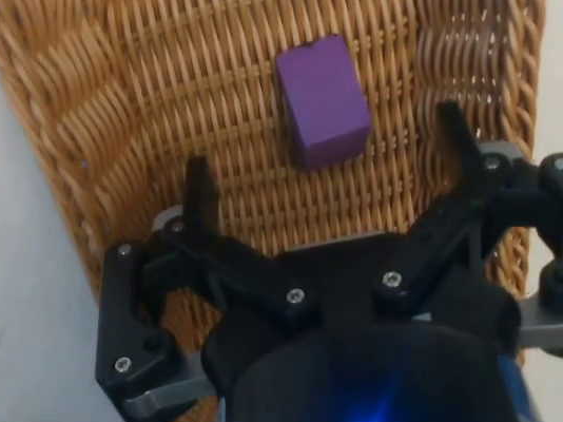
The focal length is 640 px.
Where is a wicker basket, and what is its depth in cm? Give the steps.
Pixel: (135, 73)
Endpoints: (26, 132), (532, 132)
Apparent size = 532 − 26 = 506 px
Actual size ≈ 20.4 cm
Depth = focal length × actual size ÷ apparent size = 640 × 20.4 ÷ 506 = 25.8 cm
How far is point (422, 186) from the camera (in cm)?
33.0
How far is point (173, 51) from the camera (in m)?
0.278
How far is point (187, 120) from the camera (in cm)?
29.6
